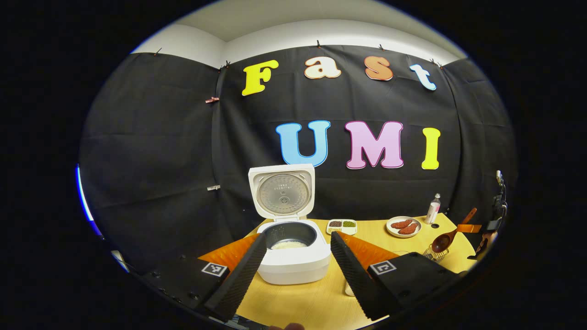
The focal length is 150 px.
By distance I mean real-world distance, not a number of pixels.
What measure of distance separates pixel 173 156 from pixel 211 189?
1.287 feet

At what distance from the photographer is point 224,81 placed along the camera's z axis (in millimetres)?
916

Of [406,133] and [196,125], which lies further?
[196,125]

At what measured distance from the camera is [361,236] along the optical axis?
585mm

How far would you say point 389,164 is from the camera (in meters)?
0.719

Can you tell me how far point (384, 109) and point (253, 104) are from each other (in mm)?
840

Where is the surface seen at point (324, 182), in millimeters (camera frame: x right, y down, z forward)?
(183, 99, 863)

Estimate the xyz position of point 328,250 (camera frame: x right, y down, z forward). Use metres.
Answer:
(0.092, 0.253, 0.331)

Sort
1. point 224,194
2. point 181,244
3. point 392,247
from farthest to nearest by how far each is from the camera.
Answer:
point 224,194 → point 181,244 → point 392,247

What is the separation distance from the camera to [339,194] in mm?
845

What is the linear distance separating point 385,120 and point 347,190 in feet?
1.720

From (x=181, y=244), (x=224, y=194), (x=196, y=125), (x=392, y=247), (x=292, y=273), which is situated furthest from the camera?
(x=224, y=194)

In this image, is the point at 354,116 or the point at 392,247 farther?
the point at 354,116

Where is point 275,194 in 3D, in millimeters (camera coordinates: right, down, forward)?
(-69, 116, 546)

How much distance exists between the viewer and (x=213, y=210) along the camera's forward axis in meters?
0.933

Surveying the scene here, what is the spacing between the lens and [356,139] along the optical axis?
76.6 centimetres

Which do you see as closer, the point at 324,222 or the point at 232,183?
the point at 324,222

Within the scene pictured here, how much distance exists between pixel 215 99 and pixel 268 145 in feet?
2.037

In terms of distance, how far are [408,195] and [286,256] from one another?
0.819 meters

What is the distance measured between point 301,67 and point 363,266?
108.9 cm

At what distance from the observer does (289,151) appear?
2.916 ft

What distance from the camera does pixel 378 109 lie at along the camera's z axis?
0.687m

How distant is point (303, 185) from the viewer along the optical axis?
1.773 ft
